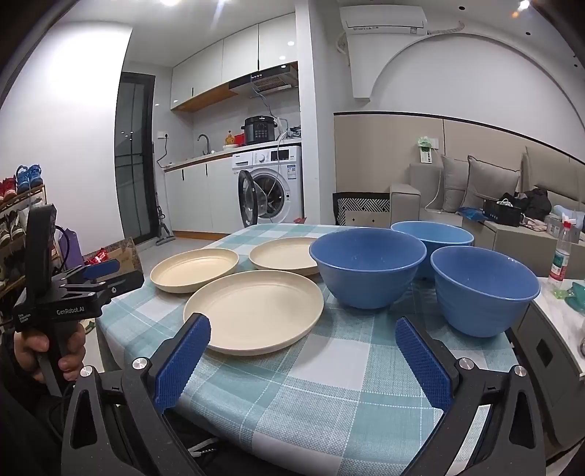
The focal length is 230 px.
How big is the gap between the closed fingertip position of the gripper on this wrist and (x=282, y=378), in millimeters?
119

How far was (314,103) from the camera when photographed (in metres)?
1.387

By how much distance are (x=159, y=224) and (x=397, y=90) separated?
296.8cm

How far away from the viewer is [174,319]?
0.292 m

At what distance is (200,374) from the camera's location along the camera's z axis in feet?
0.650

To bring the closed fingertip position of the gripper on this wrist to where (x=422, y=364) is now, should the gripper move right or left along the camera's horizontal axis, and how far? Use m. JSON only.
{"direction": "right", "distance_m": 0.049}

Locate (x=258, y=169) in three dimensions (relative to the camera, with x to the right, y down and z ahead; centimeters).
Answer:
(-35.8, -66.6, 168.2)

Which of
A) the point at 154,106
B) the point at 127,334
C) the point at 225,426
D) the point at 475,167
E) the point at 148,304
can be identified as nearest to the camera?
the point at 225,426

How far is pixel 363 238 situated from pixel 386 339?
0.189m

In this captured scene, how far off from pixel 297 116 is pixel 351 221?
1.228 m

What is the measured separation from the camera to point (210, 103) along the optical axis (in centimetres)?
221.7

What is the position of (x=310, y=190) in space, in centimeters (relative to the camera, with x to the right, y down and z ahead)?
(5.6, -47.3, 165.2)

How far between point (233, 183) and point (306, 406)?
2033 mm

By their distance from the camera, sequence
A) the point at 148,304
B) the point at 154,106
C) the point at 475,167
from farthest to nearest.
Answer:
the point at 154,106 > the point at 475,167 > the point at 148,304

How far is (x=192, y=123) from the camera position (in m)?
2.448

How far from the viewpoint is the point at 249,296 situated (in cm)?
34.2

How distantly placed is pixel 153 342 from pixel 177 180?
252.4 cm

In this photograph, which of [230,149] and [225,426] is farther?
[230,149]

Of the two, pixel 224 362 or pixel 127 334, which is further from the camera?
pixel 127 334

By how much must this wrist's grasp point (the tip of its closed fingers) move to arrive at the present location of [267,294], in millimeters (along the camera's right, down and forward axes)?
(-56, 28, 216)

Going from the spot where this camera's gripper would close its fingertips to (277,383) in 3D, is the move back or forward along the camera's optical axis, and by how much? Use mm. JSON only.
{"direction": "forward", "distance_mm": 67}

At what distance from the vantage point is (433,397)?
63 mm

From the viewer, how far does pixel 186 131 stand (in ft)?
7.866

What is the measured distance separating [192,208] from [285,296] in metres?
2.344

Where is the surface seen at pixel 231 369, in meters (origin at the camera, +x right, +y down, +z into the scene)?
(-0.077, 0.125, 0.210)

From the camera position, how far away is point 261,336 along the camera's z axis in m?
0.259

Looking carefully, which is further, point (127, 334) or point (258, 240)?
point (258, 240)
